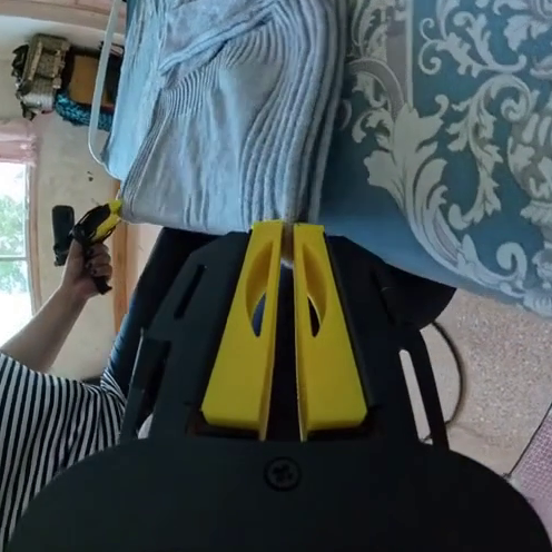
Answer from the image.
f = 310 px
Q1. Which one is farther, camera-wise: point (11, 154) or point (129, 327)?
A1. point (11, 154)

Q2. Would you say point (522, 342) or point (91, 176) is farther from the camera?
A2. point (91, 176)

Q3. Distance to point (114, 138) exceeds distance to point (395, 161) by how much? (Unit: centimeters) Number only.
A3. 99

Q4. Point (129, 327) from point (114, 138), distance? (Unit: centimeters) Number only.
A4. 107

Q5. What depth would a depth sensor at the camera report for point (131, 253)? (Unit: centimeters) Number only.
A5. 348

